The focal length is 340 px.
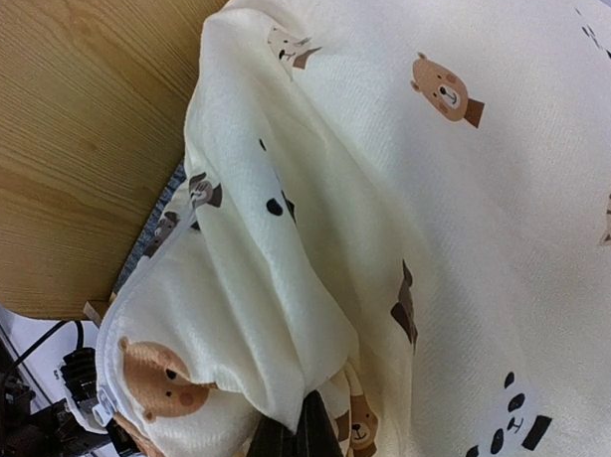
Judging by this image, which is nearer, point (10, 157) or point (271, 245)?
point (271, 245)

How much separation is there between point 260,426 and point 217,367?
0.059 ft

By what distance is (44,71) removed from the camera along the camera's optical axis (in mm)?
128

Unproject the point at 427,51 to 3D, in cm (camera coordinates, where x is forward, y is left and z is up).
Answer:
(15.3, -6.3, 9.1)

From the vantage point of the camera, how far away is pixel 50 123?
14.6 cm

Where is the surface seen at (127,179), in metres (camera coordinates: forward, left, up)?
(0.215, 0.123, 0.034)

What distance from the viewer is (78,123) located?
162mm

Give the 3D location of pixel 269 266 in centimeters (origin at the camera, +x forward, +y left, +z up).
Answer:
(9.1, 1.0, -1.0)

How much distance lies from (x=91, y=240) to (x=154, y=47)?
13.8 cm

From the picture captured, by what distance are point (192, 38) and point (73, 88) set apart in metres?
0.090

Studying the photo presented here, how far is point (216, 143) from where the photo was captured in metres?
0.121

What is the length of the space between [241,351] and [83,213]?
0.580 feet

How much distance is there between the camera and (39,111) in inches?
5.37

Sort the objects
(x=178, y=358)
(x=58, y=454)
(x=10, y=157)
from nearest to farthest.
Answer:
(x=178, y=358)
(x=10, y=157)
(x=58, y=454)

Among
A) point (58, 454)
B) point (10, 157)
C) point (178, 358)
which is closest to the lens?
point (178, 358)

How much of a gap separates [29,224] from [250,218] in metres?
0.162

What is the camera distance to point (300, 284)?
0.295ft

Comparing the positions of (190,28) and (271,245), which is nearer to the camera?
(271,245)

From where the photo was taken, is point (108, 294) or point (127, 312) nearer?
point (127, 312)

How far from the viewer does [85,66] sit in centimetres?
14.7

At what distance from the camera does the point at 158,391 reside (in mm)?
76

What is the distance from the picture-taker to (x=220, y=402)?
0.080 metres
